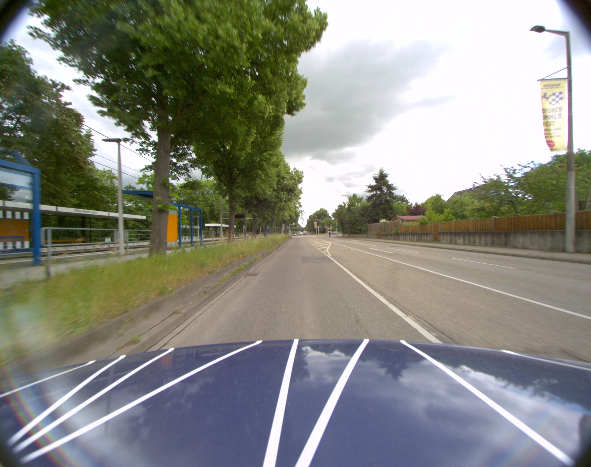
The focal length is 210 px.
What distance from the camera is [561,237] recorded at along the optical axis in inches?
427

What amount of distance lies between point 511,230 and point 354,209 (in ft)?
108

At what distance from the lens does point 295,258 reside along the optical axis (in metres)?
13.3

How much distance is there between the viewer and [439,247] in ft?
53.0

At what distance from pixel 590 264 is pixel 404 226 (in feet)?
66.0

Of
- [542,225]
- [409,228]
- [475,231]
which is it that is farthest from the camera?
[409,228]

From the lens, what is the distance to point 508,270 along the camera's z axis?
299 inches

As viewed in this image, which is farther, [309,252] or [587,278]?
[309,252]

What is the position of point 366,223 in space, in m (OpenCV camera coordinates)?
(14.31, -2.57, 42.57)

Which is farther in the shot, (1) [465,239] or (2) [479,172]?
(2) [479,172]

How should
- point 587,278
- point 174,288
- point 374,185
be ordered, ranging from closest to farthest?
point 174,288, point 587,278, point 374,185

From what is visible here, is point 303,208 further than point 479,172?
Yes

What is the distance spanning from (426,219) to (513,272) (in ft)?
56.7

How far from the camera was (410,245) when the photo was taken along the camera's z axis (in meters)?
20.4

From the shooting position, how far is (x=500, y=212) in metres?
18.7

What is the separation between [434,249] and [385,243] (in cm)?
855

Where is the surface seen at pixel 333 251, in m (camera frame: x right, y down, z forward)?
(2.93, 1.27, 16.57)

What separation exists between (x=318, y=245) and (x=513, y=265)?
16.9 metres

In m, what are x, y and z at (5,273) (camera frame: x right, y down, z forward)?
(-6.02, 0.78, 4.29)

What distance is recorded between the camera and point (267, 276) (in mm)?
8089

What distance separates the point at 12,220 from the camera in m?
4.47

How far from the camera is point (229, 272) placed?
7.63 metres

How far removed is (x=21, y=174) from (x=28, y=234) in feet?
4.41
